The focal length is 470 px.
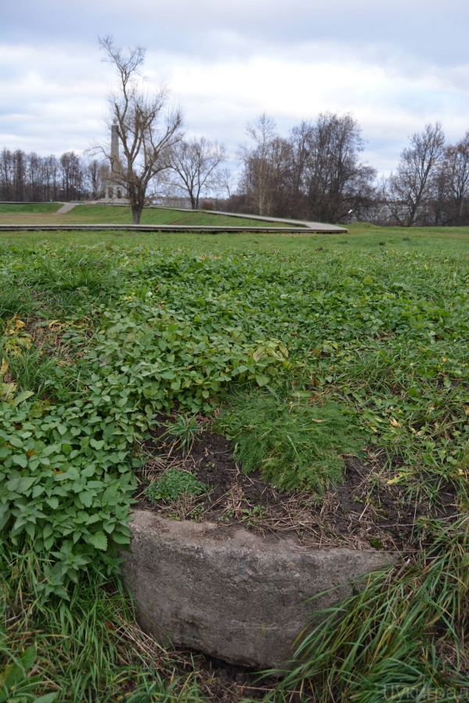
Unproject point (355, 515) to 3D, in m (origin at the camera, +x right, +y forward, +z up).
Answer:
(0.63, 2.45, -0.85)

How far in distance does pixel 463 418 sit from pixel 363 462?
725 millimetres

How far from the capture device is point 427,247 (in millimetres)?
10289

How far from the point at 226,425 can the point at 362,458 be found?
83cm

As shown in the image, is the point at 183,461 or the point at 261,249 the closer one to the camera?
the point at 183,461

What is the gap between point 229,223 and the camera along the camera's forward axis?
23.4m

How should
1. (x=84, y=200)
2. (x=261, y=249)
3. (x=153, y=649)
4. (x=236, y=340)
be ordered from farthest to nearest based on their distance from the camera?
(x=84, y=200)
(x=261, y=249)
(x=236, y=340)
(x=153, y=649)

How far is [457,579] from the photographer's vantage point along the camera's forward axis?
2.08m

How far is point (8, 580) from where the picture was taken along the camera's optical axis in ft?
7.14

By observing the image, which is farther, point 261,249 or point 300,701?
point 261,249

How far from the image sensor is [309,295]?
4.38 metres

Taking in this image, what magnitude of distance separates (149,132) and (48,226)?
11848 mm

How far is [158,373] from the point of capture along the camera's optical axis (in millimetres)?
3006

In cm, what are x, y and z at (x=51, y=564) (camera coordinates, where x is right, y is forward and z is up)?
(-88, 228, -103)

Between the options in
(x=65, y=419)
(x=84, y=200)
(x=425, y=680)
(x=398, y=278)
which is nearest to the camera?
(x=425, y=680)

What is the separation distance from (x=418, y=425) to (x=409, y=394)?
0.80 ft

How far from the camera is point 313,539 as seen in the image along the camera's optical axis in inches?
91.1

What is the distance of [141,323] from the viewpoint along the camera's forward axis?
138 inches

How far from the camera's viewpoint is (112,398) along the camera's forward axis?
2838 mm

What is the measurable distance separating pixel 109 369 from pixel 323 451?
4.69 ft

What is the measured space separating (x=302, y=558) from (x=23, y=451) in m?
1.51

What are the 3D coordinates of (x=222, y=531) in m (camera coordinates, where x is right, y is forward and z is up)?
(-0.06, 2.36, -0.90)

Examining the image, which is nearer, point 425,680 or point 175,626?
point 425,680
